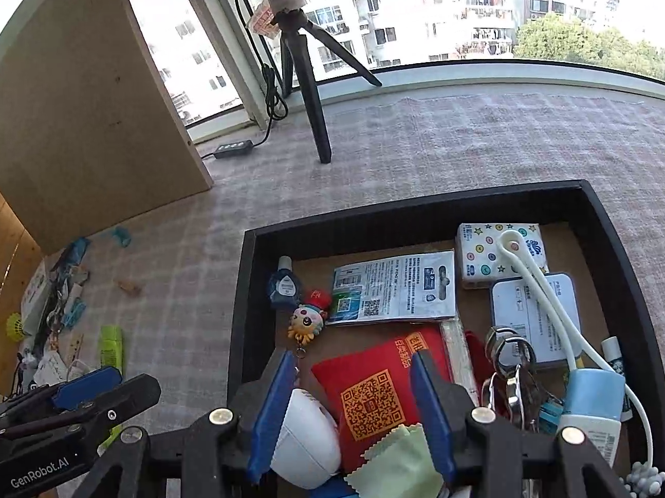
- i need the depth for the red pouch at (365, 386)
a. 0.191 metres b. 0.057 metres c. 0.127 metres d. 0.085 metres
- a.
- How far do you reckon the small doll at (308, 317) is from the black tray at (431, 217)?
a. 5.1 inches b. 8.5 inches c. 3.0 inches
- a.
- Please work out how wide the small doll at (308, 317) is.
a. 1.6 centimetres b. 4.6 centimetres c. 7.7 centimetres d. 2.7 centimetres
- d.
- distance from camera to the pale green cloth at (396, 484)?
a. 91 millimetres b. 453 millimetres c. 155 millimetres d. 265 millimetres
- c.
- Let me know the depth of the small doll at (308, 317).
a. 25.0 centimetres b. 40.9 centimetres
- a.
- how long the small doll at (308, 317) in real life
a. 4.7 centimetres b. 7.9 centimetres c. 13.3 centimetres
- a.
